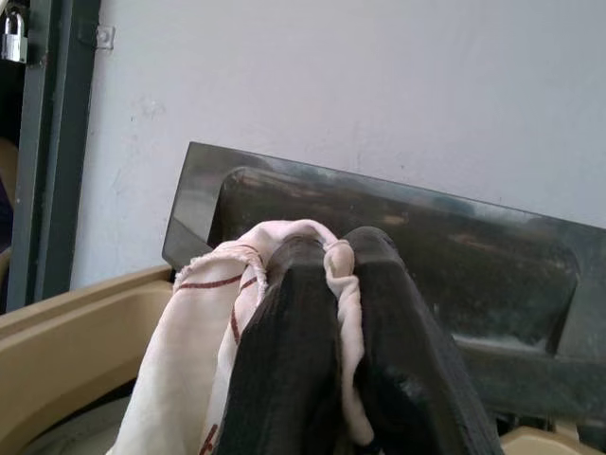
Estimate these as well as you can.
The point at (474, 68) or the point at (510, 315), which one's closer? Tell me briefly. Closer: the point at (510, 315)
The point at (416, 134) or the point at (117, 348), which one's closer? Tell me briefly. Closer: the point at (117, 348)
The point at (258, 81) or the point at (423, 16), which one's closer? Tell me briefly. Closer: the point at (423, 16)
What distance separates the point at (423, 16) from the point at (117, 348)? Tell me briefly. 52.6 centimeters
